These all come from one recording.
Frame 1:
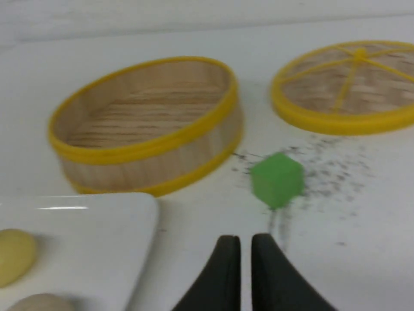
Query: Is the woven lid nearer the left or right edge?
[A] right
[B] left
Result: A
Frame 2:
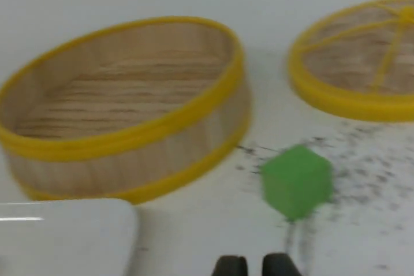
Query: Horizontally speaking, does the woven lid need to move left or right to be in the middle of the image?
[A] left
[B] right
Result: A
